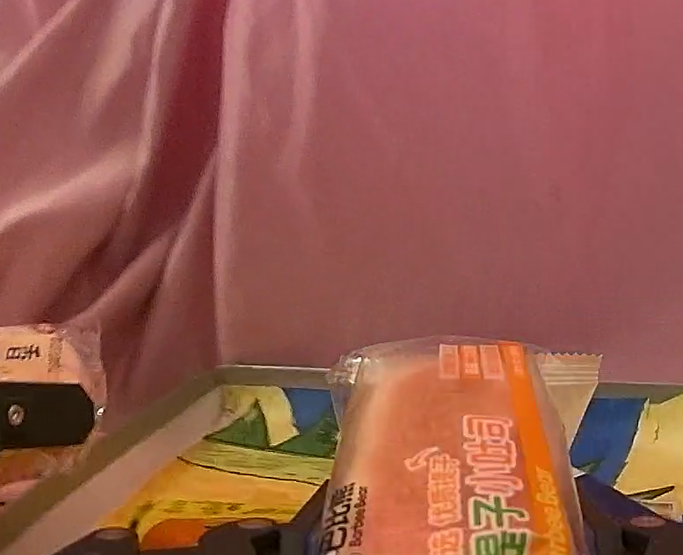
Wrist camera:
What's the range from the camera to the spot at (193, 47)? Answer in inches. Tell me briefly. Close to 16.4 inches.
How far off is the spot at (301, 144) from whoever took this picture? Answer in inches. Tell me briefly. About 15.4 inches.
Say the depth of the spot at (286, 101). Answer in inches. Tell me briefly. It's 15.1 inches away.
